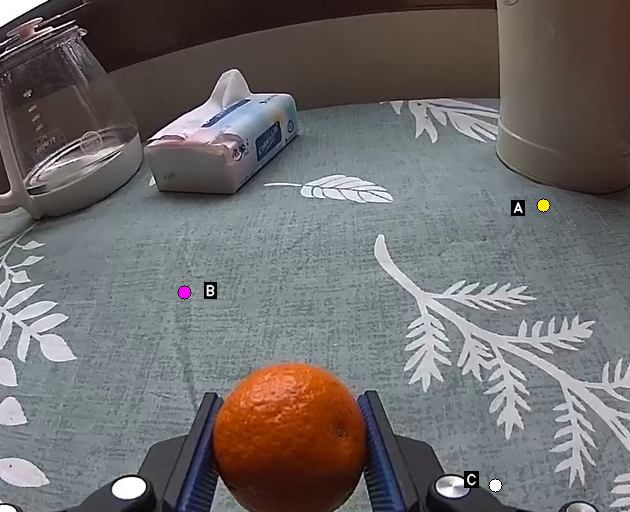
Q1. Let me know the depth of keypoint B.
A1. about 25.2cm

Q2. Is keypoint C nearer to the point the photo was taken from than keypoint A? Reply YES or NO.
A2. YES

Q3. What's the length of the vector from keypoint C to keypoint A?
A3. about 20.0cm

